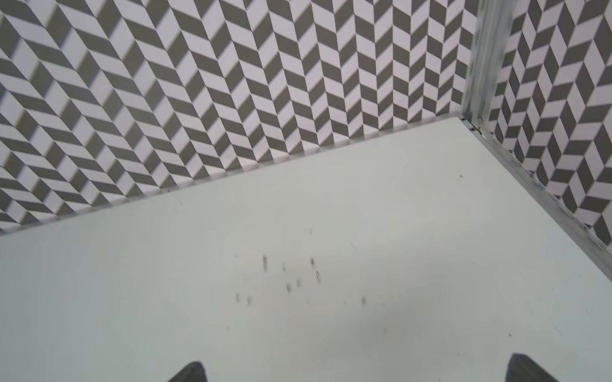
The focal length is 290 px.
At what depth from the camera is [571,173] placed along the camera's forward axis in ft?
1.012

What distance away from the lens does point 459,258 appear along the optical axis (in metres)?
0.263

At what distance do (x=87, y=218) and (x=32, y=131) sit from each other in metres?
0.111

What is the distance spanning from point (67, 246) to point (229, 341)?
273 mm

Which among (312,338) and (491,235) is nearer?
(312,338)

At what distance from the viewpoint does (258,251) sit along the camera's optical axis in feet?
1.077

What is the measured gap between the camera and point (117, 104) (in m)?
0.405

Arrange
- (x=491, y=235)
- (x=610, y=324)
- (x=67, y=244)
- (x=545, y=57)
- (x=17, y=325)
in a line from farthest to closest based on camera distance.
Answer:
(x=67, y=244)
(x=17, y=325)
(x=545, y=57)
(x=491, y=235)
(x=610, y=324)

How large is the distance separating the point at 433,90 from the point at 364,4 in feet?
0.518

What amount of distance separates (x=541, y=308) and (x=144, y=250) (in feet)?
1.362

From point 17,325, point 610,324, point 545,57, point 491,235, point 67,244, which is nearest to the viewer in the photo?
point 610,324

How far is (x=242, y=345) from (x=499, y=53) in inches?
18.12

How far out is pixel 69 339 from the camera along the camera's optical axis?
0.309 m

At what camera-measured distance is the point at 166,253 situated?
36.0 cm

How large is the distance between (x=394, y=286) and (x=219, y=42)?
32.4 centimetres

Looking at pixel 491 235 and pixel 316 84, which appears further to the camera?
pixel 316 84

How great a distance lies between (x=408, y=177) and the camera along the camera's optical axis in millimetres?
357

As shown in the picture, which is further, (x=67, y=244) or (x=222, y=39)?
(x=67, y=244)

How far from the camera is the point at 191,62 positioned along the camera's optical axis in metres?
0.384

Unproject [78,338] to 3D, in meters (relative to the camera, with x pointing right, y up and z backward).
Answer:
(-0.216, -0.136, -0.307)

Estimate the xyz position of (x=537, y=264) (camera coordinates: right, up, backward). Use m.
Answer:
(0.216, -0.064, -0.240)

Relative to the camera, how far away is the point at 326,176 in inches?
15.39

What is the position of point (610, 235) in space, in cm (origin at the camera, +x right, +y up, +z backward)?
(33.5, -4.3, -27.2)
